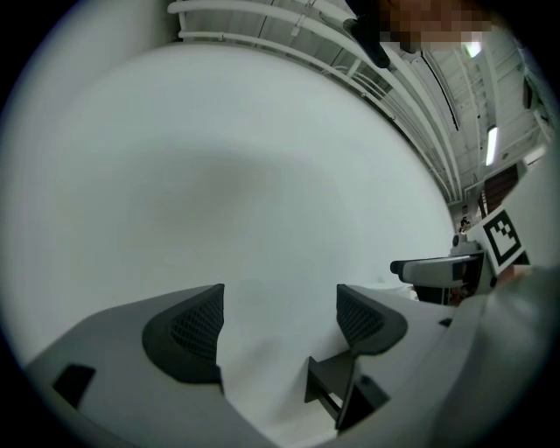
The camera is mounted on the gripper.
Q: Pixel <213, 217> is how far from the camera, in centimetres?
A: 12.8
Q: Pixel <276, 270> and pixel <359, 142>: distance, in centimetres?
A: 42.1
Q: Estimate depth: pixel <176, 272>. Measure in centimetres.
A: 10.0
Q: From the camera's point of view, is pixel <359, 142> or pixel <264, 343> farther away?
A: pixel <359, 142>
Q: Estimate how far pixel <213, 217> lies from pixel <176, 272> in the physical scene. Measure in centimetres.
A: 6.5
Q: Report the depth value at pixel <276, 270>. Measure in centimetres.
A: 13.6
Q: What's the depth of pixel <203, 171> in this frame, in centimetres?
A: 13.7
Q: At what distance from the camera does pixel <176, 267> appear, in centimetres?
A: 10.1
